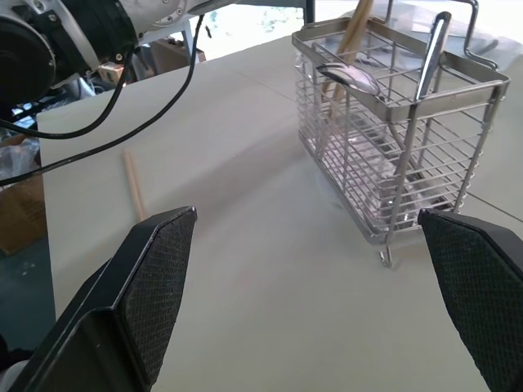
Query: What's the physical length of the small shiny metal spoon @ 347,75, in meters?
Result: 0.040
